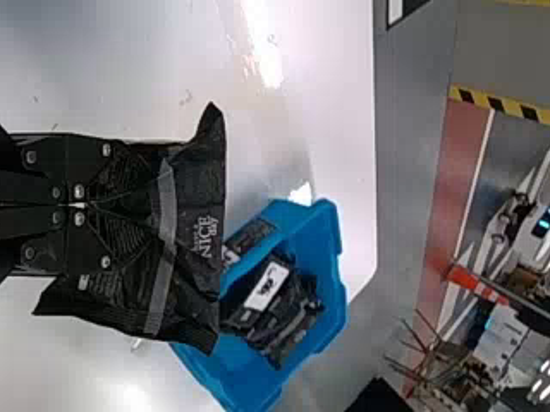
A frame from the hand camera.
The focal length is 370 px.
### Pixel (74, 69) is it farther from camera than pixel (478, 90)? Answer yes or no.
no

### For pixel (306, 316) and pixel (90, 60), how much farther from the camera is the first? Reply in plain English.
Subtracting the depth of pixel (90, 60) from that of pixel (306, 316) gives 0.273 m.

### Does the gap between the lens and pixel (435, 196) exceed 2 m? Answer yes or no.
yes

